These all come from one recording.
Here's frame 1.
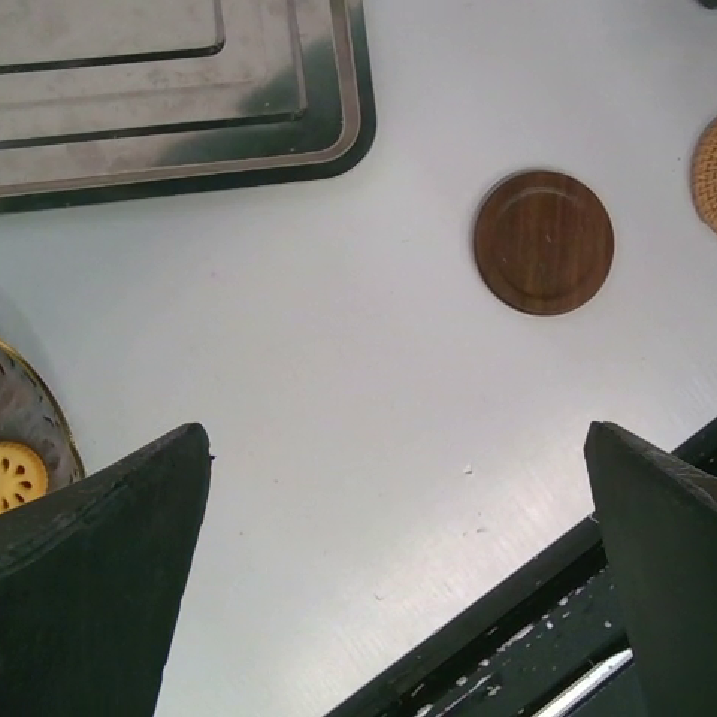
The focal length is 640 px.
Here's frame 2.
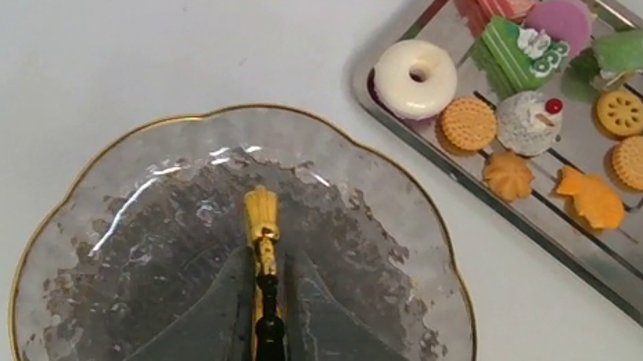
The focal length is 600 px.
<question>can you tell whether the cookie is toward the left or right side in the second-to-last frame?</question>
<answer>left</answer>
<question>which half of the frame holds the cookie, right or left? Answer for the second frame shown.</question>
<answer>right</answer>
